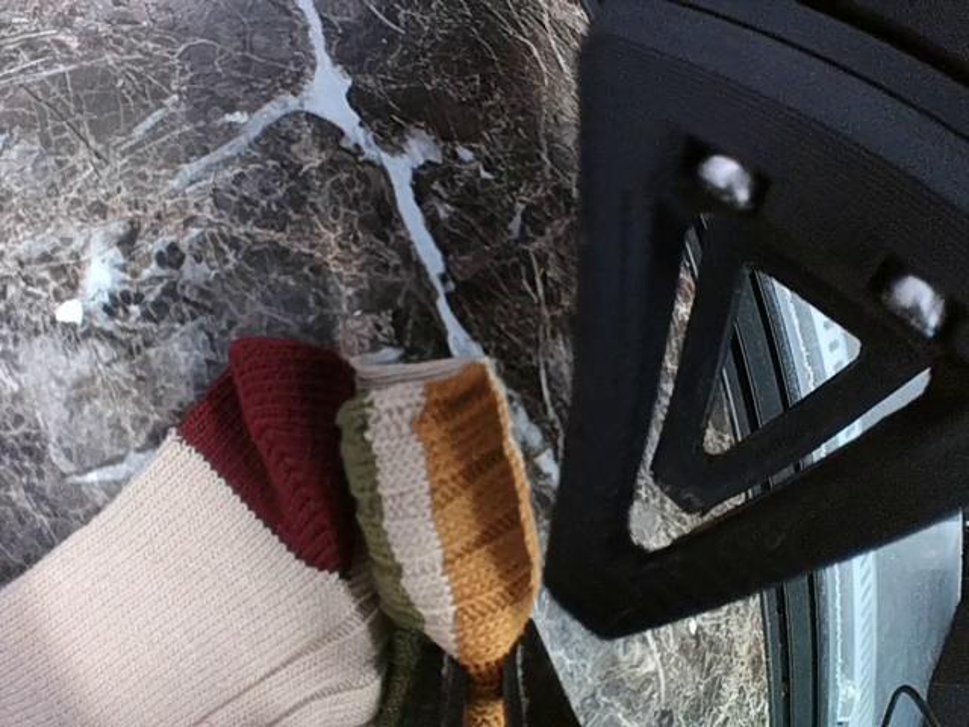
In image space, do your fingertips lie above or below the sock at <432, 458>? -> below
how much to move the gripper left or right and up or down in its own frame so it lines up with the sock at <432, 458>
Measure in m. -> 0.009 m to the left; 0.038 m up
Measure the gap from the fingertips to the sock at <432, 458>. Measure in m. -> 0.040 m
